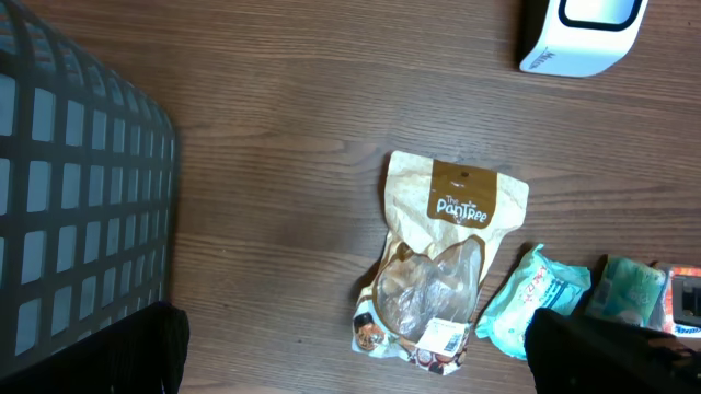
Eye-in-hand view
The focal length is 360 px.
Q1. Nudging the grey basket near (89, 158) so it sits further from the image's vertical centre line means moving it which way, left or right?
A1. Left

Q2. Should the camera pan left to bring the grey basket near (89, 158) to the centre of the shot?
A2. Yes

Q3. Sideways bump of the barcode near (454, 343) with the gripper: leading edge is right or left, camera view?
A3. Right

